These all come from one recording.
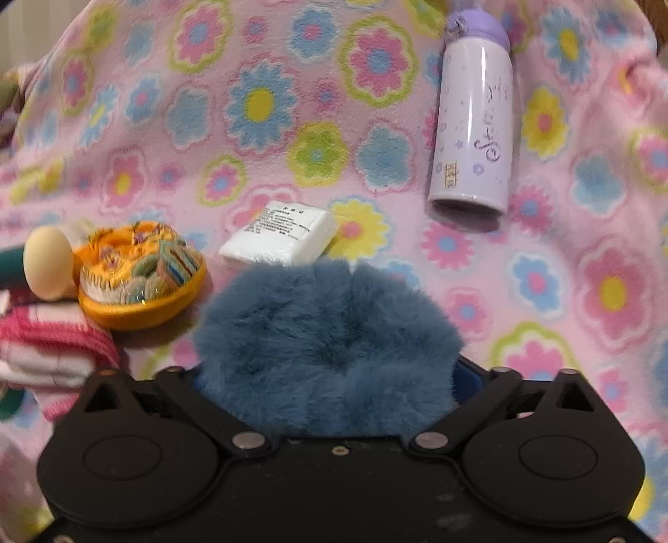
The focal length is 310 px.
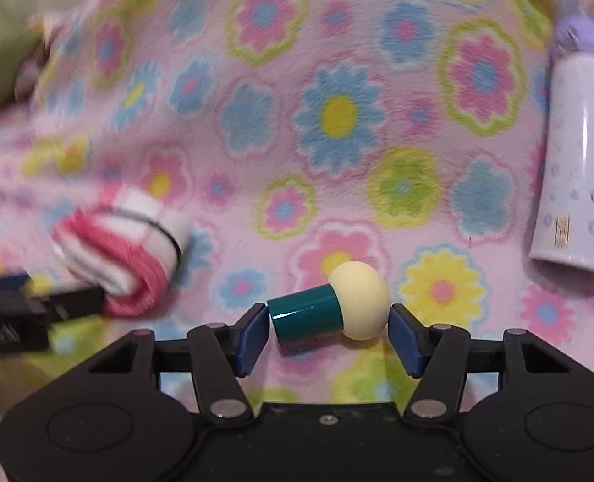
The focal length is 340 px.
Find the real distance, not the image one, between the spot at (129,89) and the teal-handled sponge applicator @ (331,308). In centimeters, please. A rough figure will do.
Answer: 28 centimeters
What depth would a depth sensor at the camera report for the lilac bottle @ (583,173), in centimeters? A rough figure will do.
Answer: 15 centimeters
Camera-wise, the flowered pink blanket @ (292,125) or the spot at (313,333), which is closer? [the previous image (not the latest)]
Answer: the spot at (313,333)
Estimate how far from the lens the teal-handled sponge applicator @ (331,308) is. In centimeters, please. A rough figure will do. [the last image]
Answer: 13 centimeters
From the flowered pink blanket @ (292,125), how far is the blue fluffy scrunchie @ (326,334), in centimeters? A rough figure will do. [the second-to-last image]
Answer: 19 centimeters
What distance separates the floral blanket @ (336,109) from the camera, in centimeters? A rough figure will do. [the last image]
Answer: 22 centimeters
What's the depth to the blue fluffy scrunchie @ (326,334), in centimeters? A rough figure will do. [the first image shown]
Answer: 11 centimeters
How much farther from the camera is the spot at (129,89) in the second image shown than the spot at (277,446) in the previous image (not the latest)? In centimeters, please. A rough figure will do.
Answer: 22 centimeters
